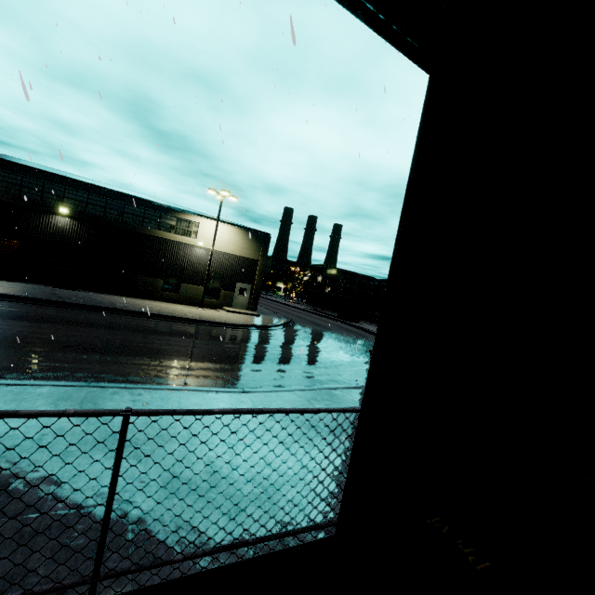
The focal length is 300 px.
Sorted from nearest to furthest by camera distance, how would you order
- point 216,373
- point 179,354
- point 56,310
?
1. point 216,373
2. point 179,354
3. point 56,310

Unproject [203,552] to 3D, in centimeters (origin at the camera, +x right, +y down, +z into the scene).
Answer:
(-66, 179, 209)

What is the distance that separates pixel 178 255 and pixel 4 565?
24910 millimetres

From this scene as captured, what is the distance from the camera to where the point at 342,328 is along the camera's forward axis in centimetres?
3453

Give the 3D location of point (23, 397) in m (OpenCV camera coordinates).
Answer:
(-5.21, 1.90, 5.66)

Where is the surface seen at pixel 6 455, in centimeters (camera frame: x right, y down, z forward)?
(-402, 218, 412)

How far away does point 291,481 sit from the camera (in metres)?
4.85

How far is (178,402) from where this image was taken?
6.81 metres

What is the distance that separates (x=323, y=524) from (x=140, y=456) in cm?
345

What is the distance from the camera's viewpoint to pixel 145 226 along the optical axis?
2450cm

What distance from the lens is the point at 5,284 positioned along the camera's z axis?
17578 mm

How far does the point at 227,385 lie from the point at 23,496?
5870 mm

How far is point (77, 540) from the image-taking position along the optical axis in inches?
123

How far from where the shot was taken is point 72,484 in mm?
3834

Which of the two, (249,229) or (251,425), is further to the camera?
(249,229)

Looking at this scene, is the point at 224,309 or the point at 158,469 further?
the point at 224,309

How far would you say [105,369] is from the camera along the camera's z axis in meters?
8.48

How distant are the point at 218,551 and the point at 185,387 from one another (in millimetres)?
6042

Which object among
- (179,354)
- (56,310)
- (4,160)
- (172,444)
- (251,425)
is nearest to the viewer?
(172,444)

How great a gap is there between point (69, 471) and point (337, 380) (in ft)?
31.9

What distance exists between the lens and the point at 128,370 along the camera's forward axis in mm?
8781

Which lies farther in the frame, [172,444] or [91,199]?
[91,199]

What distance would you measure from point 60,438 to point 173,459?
1.79 m
